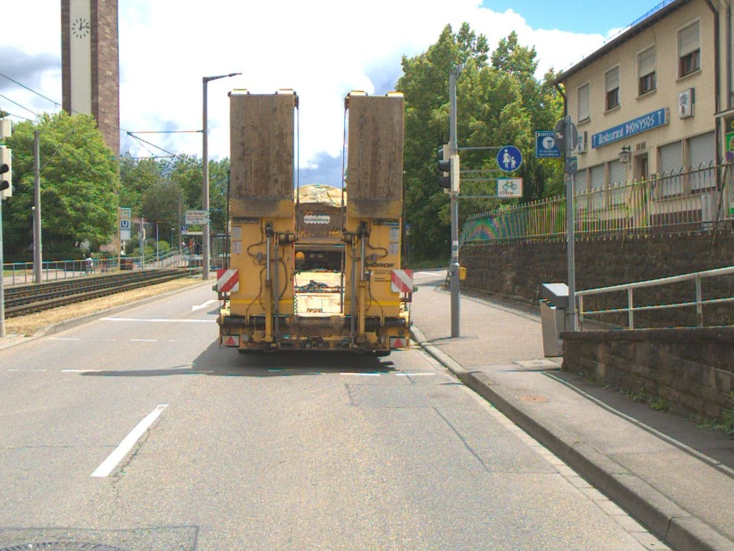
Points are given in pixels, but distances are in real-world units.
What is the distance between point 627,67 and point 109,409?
26.4m

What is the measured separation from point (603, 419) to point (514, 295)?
54.6 feet

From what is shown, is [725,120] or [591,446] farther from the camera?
[725,120]

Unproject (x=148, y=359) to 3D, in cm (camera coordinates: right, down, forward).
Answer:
(-313, 115, 1343)

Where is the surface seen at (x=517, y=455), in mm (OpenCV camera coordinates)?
(1135, 1293, 7245)

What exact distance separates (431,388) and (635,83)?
74.9ft

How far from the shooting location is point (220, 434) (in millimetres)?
7862

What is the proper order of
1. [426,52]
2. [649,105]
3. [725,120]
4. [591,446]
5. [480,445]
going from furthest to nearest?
[426,52] → [649,105] → [725,120] → [480,445] → [591,446]

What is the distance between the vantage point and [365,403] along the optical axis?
973 cm

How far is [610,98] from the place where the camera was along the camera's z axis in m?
33.8

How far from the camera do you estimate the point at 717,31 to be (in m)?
25.0

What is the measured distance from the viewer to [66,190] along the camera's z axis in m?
68.2

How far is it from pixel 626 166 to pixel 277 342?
2284 cm

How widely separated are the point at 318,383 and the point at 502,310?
430 inches

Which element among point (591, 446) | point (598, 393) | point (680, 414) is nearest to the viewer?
point (591, 446)

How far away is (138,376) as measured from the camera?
1163 centimetres

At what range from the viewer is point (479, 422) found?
28.3 feet

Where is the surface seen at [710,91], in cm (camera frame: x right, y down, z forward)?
(917, -470, 2574)

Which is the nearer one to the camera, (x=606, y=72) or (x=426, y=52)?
(x=606, y=72)

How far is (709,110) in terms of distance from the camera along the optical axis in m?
25.8

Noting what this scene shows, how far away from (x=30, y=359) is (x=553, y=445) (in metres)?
8.11

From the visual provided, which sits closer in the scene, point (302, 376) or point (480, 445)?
point (480, 445)

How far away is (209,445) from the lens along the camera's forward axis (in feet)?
24.3
